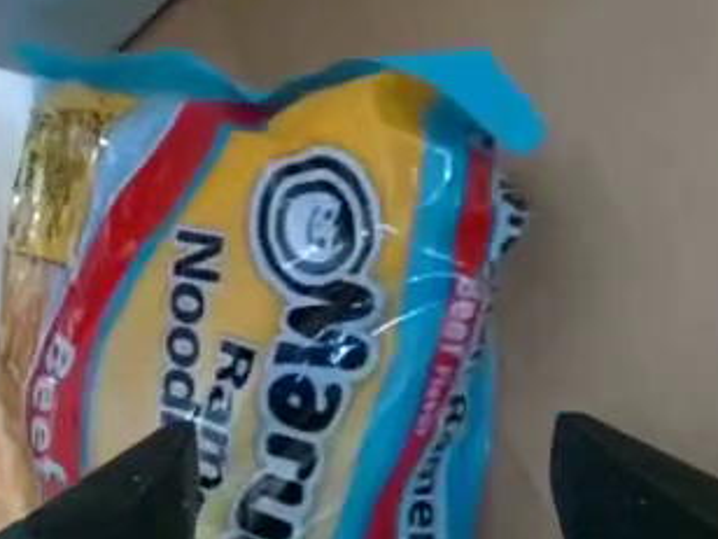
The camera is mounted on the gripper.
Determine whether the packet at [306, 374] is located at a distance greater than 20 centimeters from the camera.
No.
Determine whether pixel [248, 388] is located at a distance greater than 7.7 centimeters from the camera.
Yes.
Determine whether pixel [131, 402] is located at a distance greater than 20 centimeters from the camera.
No.
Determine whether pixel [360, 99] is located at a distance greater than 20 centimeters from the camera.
No.
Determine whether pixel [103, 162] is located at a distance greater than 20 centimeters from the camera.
No.
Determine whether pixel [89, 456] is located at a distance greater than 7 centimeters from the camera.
Yes.
